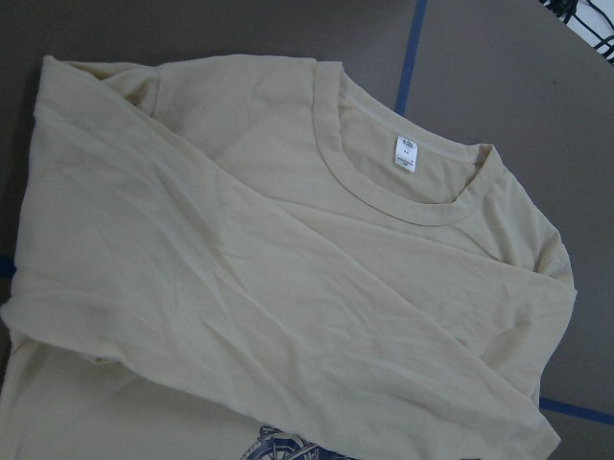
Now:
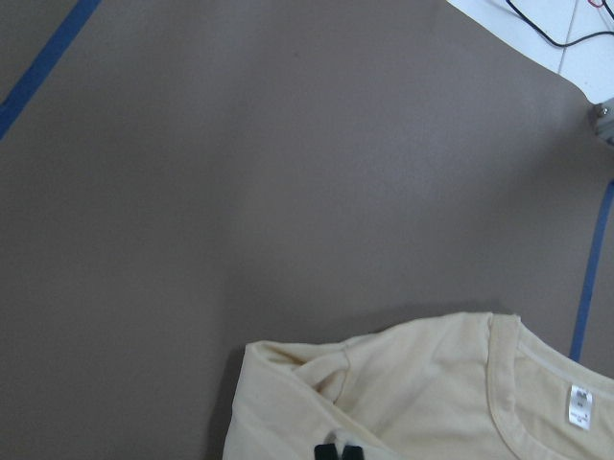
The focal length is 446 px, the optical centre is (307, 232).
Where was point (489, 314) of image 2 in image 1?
[312, 60]
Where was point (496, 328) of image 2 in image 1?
[319, 72]
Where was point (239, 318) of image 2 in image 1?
[33, 33]
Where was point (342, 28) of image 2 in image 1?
out of view
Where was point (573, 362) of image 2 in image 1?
[398, 115]
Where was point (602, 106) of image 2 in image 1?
out of view
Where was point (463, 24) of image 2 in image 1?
out of view
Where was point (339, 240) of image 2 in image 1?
out of view
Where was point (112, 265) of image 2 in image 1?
out of view
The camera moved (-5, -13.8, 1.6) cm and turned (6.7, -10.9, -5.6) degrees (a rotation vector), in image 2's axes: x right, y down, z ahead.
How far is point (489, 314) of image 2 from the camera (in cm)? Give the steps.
Match in image 1: (312, 60)
Lens distortion: small
Corrected for the turn = (312, 60) rotated by (-6.7, 10.9, 5.6) degrees = (410, 120)
Parallax in y = 120 - 314 = -194 px
Pixels from centre = 120 - 232 = -112 px
Depth = (focal length · move down - pixels from centre · move ahead) / parallax = (446 · (-13.8) - (-112) · 1.6) / (-194) = (-6154.8 - (-179.2)) / (-194) = -5975.6 / (-194) = 30.8 cm
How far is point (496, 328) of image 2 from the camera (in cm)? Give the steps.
Match in image 1: (319, 72)
Lens distortion: small
Corrected for the turn = (319, 72) rotated by (-6.7, 10.9, 5.6) degrees = (417, 131)
Parallax in y = 131 - 328 = -197 px
Pixels from centre = 131 - 232 = -101 px
Depth = (focal length · move down - pixels from centre · move ahead) / parallax = (446 · (-13.8) - (-101) · 1.6) / (-197) = (-6154.8 - (-161.6)) / (-197) = -5993.2 / (-197) = 30.4 cm
